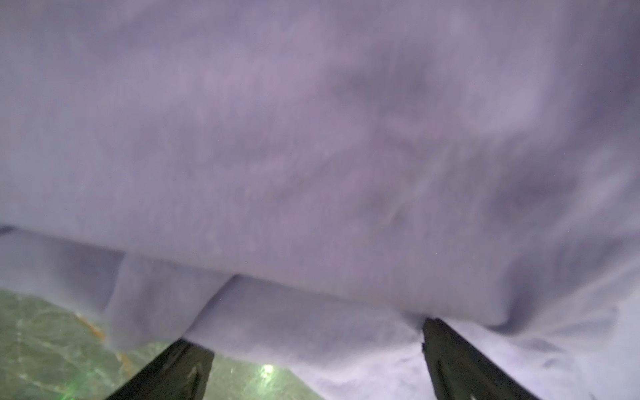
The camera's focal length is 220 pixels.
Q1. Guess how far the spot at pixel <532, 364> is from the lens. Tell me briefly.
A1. I'd estimate 10.7 cm.

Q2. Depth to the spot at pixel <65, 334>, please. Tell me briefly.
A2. That's 9.2 cm.

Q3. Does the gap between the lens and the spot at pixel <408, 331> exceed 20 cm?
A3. no

